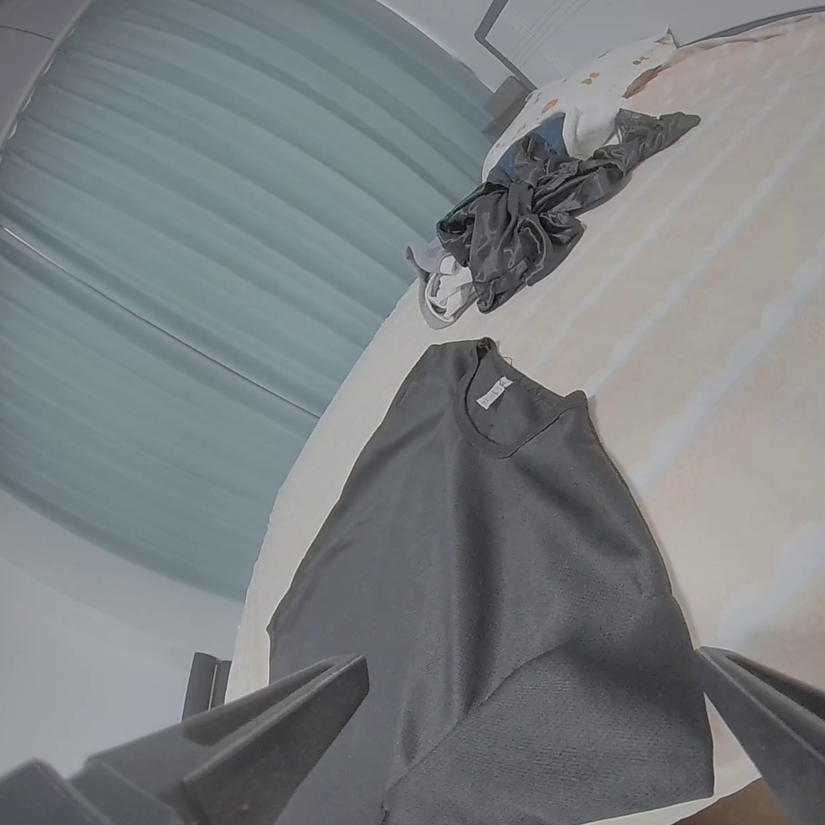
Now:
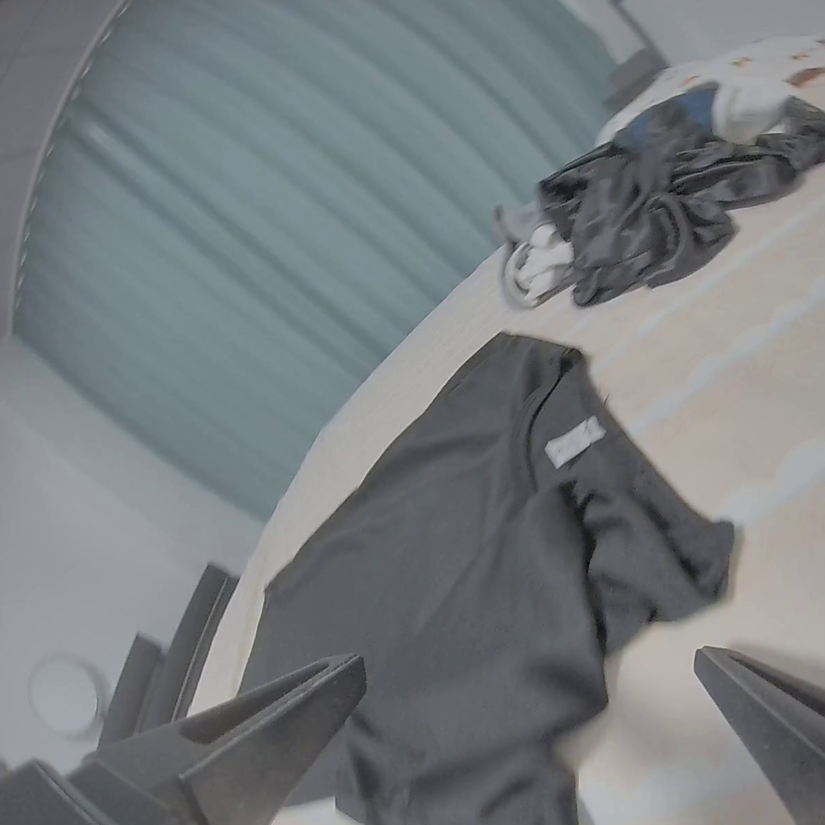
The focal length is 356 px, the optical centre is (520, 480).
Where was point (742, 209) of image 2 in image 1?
[586, 213]
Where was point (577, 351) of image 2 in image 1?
[488, 340]
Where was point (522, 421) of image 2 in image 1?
[459, 397]
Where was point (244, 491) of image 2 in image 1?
[216, 574]
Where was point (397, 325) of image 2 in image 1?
[332, 377]
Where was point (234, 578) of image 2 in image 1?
[225, 659]
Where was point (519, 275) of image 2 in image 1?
[435, 299]
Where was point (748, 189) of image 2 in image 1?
[589, 196]
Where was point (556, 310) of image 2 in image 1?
[468, 319]
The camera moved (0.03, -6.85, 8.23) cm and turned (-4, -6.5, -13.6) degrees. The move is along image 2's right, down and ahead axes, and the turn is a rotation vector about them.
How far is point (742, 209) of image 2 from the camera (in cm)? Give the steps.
Match in image 1: (586, 213)
Lens distortion: too large to triangulate
Estimated depth ≈ 22.6 cm
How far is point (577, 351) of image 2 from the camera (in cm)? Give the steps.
Match in image 1: (488, 340)
Lens distortion: small
Without the rotation = (488, 340) rotated by (4, 6.5, 13.6) degrees = (566, 311)
Parallax in y = 311 - 351 = -40 px
Pixels from centre = 311 - 480 = -169 px
Depth = (focal length · move down - pixels from centre · move ahead) / parallax = (356 · (-6.85) - (-169) · 8.23) / (-40) = (-2438.6 - (-1390.87)) / (-40) = -1047.73 / (-40) = 26.2 cm
